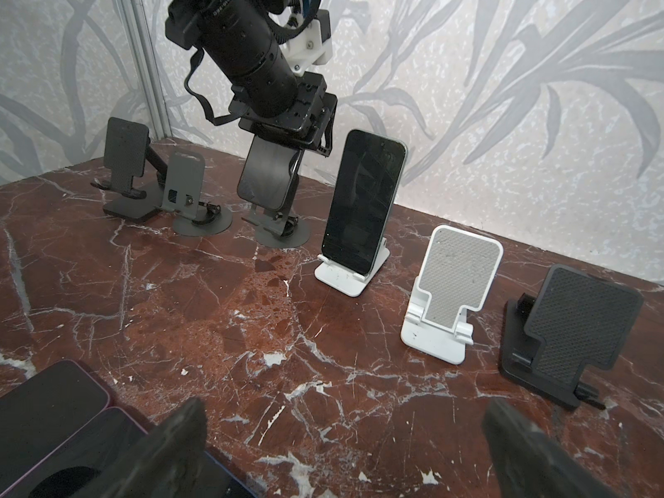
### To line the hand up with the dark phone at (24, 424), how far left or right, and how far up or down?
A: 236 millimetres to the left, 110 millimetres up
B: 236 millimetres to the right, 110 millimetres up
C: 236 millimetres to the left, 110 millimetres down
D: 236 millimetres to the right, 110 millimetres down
C: 236 millimetres to the left, 110 millimetres down

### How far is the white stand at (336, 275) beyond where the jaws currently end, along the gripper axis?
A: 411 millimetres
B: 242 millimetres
B: 242 millimetres

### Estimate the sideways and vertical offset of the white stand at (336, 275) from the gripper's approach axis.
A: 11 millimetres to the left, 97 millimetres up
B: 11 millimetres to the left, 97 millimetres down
B: 11 millimetres to the left, 97 millimetres down

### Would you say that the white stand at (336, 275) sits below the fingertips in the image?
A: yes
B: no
B: no

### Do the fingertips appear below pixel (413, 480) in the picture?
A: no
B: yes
A: no

